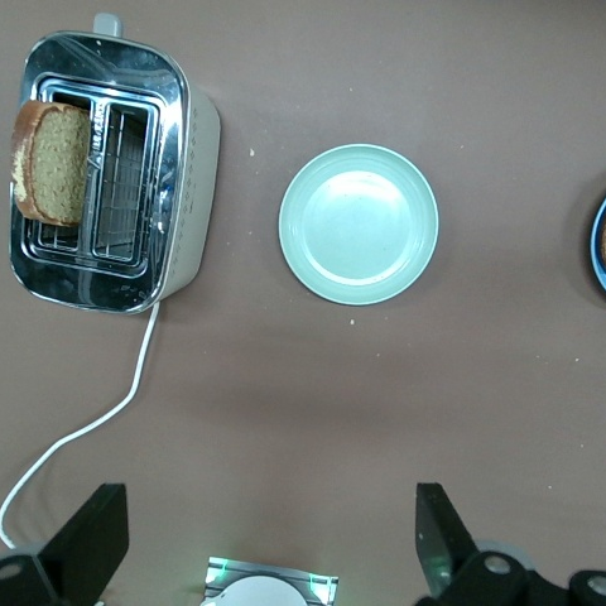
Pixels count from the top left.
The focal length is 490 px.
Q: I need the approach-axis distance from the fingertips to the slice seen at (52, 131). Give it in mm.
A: 265 mm
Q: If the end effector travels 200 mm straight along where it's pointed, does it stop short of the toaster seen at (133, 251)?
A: yes
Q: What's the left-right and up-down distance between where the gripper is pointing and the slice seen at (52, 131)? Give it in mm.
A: left 204 mm and up 190 mm
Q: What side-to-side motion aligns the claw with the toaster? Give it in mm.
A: left 151 mm
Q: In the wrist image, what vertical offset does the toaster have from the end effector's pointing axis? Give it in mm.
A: up 89 mm
